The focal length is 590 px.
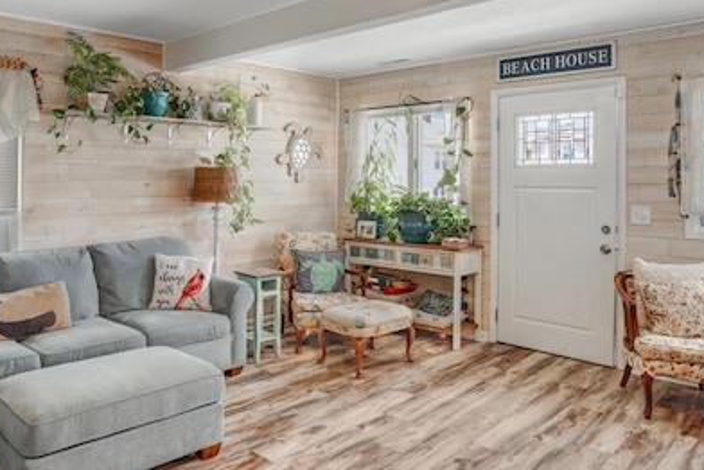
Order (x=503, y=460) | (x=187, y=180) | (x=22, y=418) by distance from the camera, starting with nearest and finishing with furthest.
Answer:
(x=22, y=418) < (x=503, y=460) < (x=187, y=180)

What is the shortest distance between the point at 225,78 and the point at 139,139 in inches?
39.0

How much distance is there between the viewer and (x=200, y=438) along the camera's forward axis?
2884mm

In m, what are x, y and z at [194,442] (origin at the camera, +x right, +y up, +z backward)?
(-0.76, -0.98, -2.86)

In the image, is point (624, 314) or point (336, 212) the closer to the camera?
point (624, 314)

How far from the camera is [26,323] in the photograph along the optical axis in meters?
3.24

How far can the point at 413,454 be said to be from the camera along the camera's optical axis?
10.3 ft

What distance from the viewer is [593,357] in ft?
15.2

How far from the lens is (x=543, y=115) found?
4746mm

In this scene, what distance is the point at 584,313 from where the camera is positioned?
4659 mm

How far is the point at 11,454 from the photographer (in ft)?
7.93

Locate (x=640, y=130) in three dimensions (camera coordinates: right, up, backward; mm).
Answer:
(2003, 750, -4285)

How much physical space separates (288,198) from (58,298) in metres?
2.51

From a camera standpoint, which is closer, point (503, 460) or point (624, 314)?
point (503, 460)

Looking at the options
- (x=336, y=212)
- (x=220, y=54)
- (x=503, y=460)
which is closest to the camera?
(x=503, y=460)

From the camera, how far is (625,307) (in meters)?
4.00

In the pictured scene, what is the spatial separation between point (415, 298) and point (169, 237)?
2.27 metres

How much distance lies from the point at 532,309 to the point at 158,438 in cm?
320

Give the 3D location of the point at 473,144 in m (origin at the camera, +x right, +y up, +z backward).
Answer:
(1.02, 0.79, -5.10)

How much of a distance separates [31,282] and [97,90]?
1.48 metres

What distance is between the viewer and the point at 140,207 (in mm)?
4448

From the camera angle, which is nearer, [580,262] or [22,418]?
[22,418]

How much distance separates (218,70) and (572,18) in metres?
2.74
